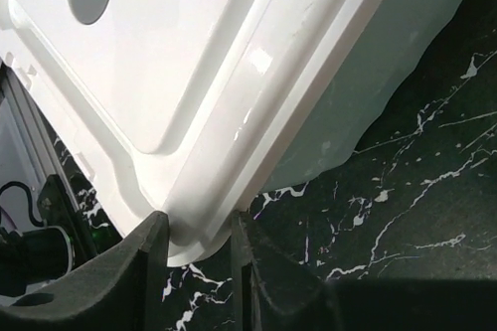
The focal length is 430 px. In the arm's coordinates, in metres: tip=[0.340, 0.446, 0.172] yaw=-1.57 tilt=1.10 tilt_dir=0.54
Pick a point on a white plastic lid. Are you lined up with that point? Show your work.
White plastic lid: at (174, 47)
Where the gripper would land, going straight down: (206, 218)
Offset right in the picture ≈ -0.004 m
Offset up in the picture ≈ 0.059 m
Picture right, in the arm's axes = (cos(yaw), sin(yaw)) = (cos(-1.57), sin(-1.57)) = (0.001, -1.000)
Picture up, in the arm's axes = (-sin(yaw), cos(yaw)) = (1.000, 0.001)
Move = offset right * picture right + offset up * picture up = -0.004 * (0.001, -1.000) + 0.059 * (1.000, 0.001) = (0.059, 0.004) m
Target = tip + move = (0.340, 0.446) + (0.059, 0.004) = (0.399, 0.450) m
Length of the move = sqrt(0.059^2 + 0.004^2) = 0.059 m
Lined up (within 0.02 m)? 0.059 >= 0.02, so no
